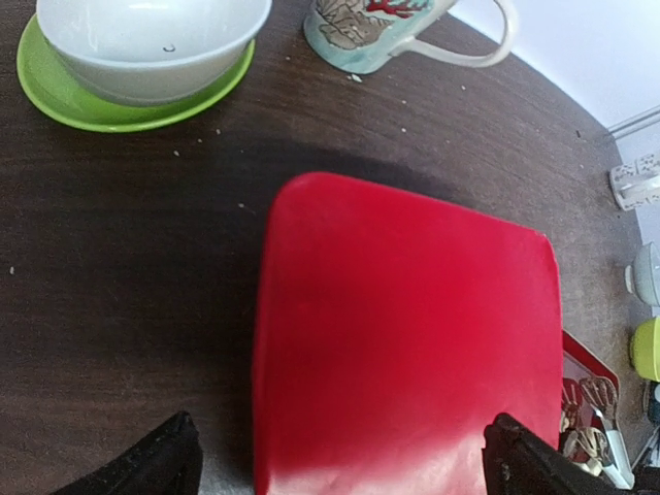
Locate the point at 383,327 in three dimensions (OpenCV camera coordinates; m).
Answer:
(0.017, 0.027, 0.135)

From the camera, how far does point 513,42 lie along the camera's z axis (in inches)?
6.32

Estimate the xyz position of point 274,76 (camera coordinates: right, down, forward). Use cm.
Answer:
(-4.4, -12.3, 21.1)

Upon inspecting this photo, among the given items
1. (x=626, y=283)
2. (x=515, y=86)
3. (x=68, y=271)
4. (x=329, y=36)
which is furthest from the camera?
(x=626, y=283)

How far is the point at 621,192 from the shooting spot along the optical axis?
47.4cm

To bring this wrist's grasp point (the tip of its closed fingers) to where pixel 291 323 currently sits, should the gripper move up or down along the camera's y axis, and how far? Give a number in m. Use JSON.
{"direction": "up", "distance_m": 0.030}

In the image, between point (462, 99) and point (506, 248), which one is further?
point (462, 99)

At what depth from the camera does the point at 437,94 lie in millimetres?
289

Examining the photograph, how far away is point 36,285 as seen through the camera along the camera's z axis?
0.125 metres

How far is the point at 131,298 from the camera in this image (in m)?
0.148

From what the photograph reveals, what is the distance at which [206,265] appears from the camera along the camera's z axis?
0.555 ft

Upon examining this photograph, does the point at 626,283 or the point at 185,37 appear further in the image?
the point at 626,283

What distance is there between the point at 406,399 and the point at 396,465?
0.093 feet

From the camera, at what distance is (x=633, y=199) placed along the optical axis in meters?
0.469

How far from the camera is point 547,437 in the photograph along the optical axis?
6.43 inches

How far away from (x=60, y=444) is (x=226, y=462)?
0.287 feet

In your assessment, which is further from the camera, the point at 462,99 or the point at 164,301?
the point at 462,99

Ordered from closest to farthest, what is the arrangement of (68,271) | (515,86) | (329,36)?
1. (68,271)
2. (329,36)
3. (515,86)

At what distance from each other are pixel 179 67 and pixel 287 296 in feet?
0.337

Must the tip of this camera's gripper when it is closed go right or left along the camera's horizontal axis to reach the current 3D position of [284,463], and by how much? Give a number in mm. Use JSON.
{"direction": "left", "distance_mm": 20}

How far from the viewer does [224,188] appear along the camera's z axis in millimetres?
182

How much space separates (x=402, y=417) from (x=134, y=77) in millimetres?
176

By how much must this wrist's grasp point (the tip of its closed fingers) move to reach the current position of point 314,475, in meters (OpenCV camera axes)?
(-0.010, 0.026, 0.016)

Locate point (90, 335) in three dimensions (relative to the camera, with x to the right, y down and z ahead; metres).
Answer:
(-0.120, 0.037, 0.135)

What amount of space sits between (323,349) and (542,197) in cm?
34.0

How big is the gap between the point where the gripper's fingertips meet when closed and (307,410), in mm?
25

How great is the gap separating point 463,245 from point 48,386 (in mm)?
216
